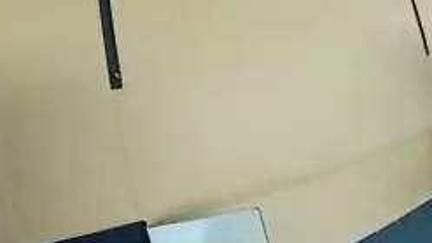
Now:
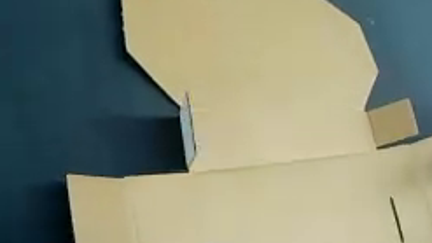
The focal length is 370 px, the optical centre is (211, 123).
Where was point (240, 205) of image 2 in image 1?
out of view
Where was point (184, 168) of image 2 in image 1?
out of view
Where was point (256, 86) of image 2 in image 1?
out of view
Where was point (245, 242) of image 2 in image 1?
out of view
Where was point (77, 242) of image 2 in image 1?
out of view
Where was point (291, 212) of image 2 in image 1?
out of view
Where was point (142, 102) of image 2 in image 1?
out of view
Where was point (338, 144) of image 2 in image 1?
out of view
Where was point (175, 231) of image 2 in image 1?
out of view
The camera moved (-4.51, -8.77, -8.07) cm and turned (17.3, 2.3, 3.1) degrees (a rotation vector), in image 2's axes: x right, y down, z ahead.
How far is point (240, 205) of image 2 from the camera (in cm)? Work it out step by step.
Match in image 1: out of view, so can't triangulate
Depth by eye ≈ 23.3 cm
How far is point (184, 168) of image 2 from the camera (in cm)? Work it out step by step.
Match in image 1: out of view, so can't triangulate
Depth by eye ≈ 22.6 cm
